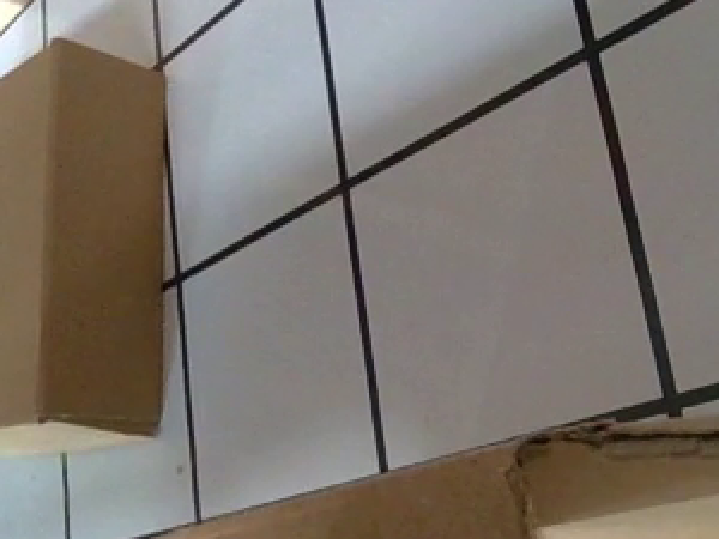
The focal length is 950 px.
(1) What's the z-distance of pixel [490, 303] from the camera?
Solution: 27.5 cm
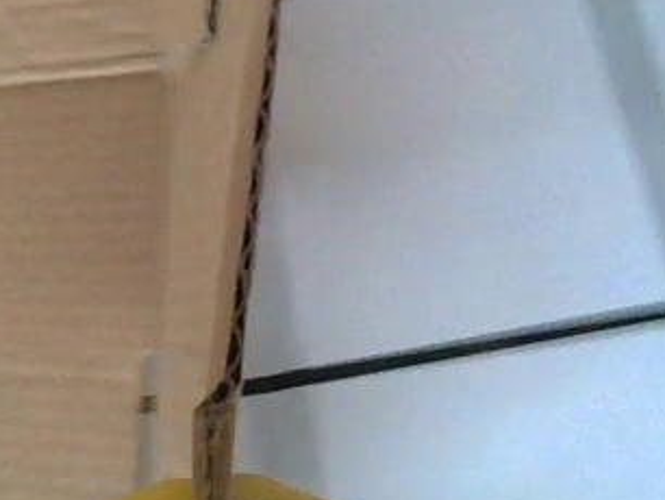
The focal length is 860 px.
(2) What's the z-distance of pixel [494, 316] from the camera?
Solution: 20.9 cm
